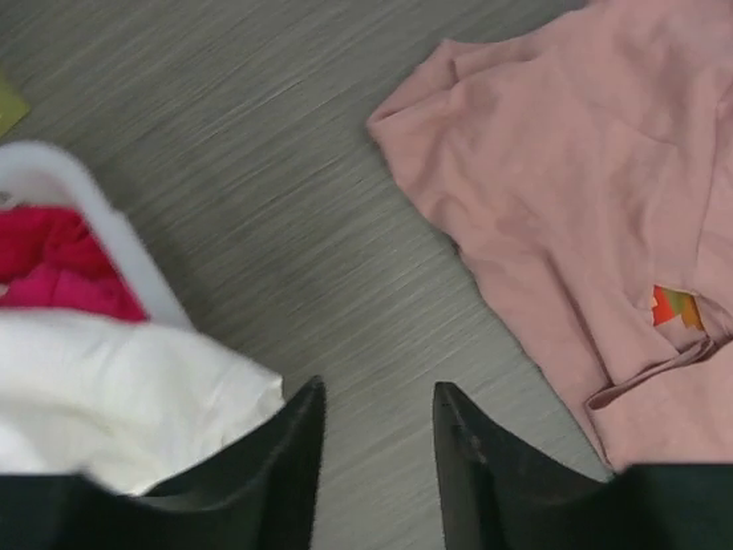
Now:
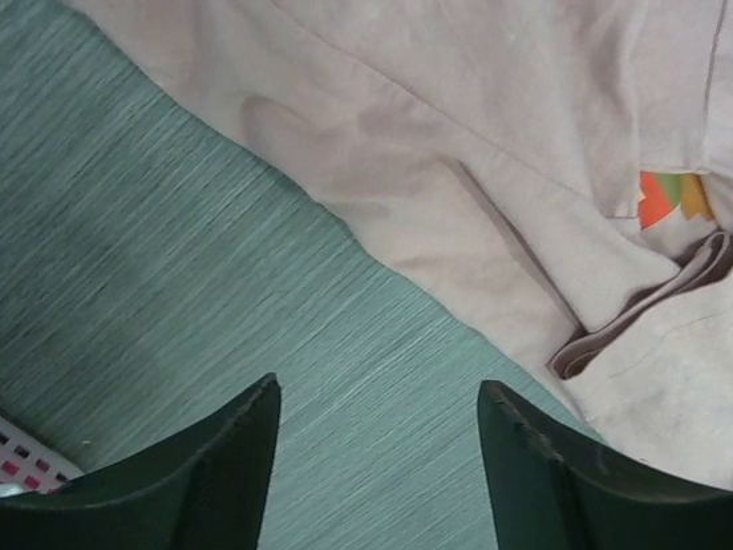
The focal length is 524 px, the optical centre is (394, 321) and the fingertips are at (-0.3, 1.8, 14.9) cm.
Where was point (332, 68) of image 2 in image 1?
[491, 191]
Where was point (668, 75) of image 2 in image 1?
[673, 235]
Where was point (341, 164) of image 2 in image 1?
[483, 241]
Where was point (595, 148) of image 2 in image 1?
[627, 264]
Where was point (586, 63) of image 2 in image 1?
[625, 218]
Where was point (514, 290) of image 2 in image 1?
[567, 344]
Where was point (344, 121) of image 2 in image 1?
[490, 219]
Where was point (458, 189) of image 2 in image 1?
[544, 270]
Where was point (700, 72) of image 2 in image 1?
[692, 237]
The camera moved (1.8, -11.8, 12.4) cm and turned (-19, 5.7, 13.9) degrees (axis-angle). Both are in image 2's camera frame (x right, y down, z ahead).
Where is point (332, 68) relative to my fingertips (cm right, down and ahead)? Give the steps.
Match in image 1: (491, 191)
Lens distortion: small
With the camera's turn undone = (491, 191) rotated by (19, -5.7, -13.9) degrees = (387, -31)
Shift in y = -31 - 68 = -99 px
Pixels from centre = -31 - 321 = -352 px
Depth = (focal length * move down - pixels from centre * move ahead) / shift = (524 * (-11.8) - (-352) * 12.4) / (-99) = (-6183.2 - (-4364.8)) / (-99) = -1818.4 / (-99) = 18.4 cm
Right of the camera = (x - centre x) * depth / focal length = (332 - 394) * 18.4 / 524 = -2.2 cm
Down from the camera = (y - centre y) * depth / focal length = (68 - 321) * 18.4 / 524 = -8.9 cm
Offset = (right, down, depth) - fingertips = (-2.2, -8.9, 18.4) - (-0.3, 1.8, 14.9) = (-1.9, -10.7, 3.5) cm
Is that point where the fingertips would close? no
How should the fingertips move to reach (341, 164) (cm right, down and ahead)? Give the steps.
Match in image 1: (483, 241)
Lens distortion: small
With the camera's turn undone = (483, 241) rotated by (19, -5.7, -13.9) degrees = (391, 34)
Shift in y = 34 - 164 = -130 px
Pixels from centre = 34 - 321 = -287 px
Depth = (focal length * move down - pixels from centre * move ahead) / shift = (524 * (-11.8) - (-287) * 12.4) / (-130) = (-6183.2 - (-3558.8)) / (-130) = -2624.4 / (-130) = 20.2 cm
Right of the camera = (x - centre x) * depth / focal length = (341 - 394) * 20.2 / 524 = -2.0 cm
Down from the camera = (y - centre y) * depth / focal length = (164 - 321) * 20.2 / 524 = -6.1 cm
Offset = (right, down, depth) - fingertips = (-2.0, -6.1, 20.2) - (-0.3, 1.8, 14.9) = (-1.7, -7.9, 5.3) cm
Is that point where the fingertips would close? no
